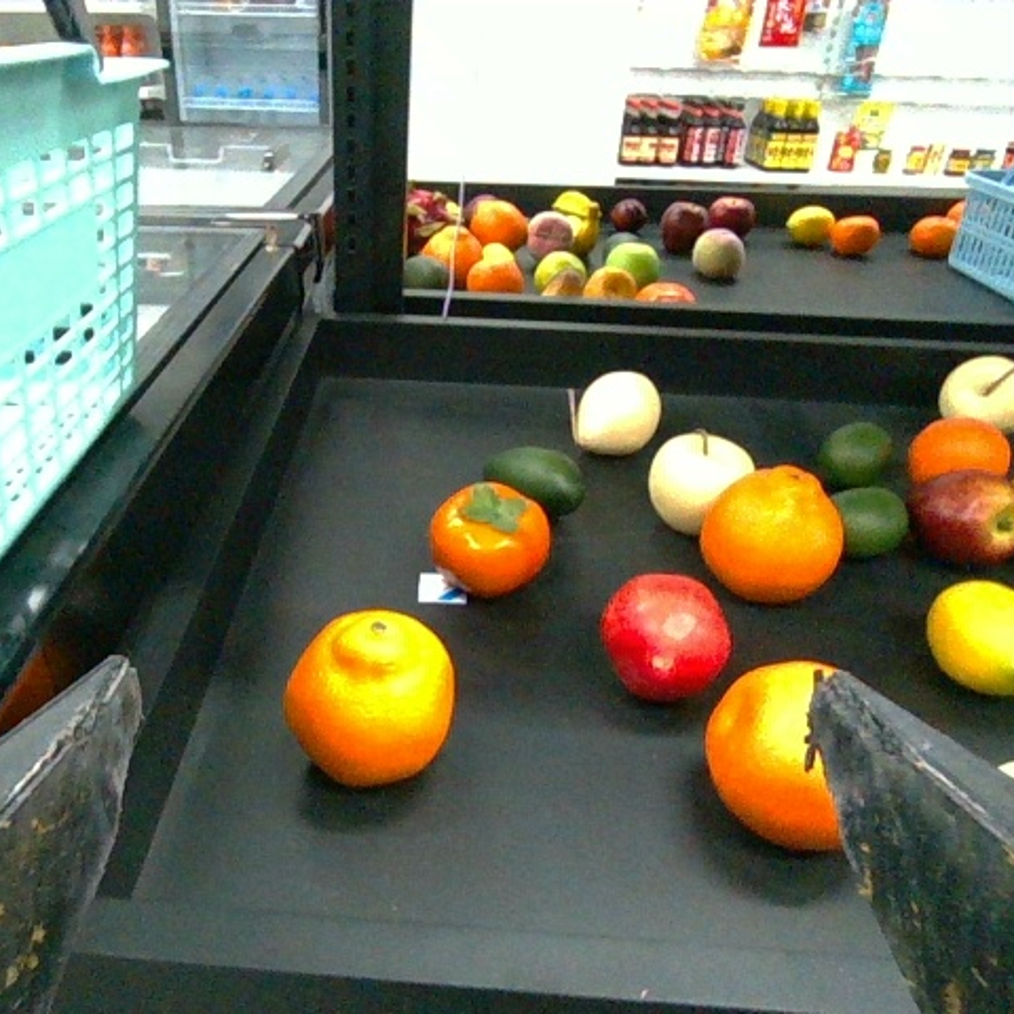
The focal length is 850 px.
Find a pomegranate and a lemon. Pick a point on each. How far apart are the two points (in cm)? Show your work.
Pomegranate: at (668, 634), depth ≈ 52.0 cm
Lemon: at (987, 639), depth ≈ 54.4 cm
Offset across the image ≈ 21.7 cm
Depth offset = 54.4 - 52.0 = 2.4 cm
Straight-line distance = sqrt(offset across the image^2 + depth offset^2) = sqrt(21.7^2 + 2.4^2) = 21.8 cm
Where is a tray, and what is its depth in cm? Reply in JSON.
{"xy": [358, 848], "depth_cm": 45.9}
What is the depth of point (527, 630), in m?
0.62
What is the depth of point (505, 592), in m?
0.65
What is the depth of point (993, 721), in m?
0.54
